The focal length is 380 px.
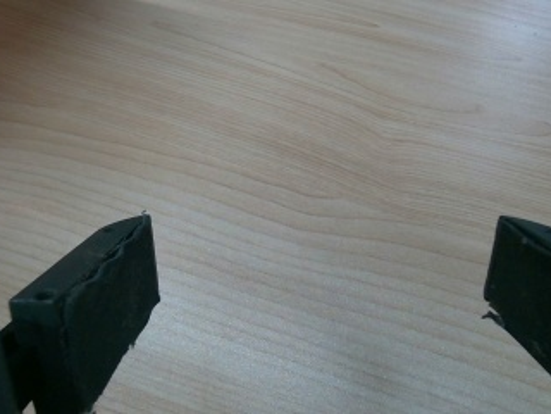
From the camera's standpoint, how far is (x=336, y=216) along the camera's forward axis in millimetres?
165

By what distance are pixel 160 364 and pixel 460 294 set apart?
11.7 cm

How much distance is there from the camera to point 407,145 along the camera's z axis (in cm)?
19.1

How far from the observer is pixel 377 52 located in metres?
0.233

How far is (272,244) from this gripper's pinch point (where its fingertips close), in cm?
4.7

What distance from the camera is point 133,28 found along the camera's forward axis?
23.7 centimetres

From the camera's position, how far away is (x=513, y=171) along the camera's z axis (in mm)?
184

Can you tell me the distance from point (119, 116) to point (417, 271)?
0.161 metres

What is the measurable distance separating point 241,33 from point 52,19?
119mm

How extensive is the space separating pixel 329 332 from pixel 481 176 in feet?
0.364

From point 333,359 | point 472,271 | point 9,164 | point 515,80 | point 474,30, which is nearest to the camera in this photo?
point 333,359

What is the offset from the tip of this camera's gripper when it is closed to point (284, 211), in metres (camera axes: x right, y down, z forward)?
(-0.008, -0.005, 0.054)

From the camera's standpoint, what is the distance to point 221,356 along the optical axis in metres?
0.131

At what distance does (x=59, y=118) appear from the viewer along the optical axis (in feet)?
0.626

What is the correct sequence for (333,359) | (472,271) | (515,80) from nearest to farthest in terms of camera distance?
(333,359)
(472,271)
(515,80)

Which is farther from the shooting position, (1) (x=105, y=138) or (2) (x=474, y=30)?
(2) (x=474, y=30)

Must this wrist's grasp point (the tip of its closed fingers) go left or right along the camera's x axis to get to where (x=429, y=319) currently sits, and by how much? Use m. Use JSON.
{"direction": "right", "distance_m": 0.047}

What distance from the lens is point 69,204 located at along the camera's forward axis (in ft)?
0.535

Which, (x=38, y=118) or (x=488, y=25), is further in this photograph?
(x=488, y=25)

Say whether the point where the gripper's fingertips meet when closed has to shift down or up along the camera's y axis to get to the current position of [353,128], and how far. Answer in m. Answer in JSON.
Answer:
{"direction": "up", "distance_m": 0.048}

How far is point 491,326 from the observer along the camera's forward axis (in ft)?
0.461

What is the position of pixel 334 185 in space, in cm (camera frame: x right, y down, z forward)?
(2.8, -1.0, 17.5)

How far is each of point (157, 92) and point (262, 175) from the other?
80 mm

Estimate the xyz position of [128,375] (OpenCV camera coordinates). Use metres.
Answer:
(-0.049, 0.057, 0.127)

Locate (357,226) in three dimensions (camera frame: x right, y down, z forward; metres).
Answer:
(0.036, 0.009, 0.163)

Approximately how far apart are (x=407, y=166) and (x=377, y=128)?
2.8 centimetres
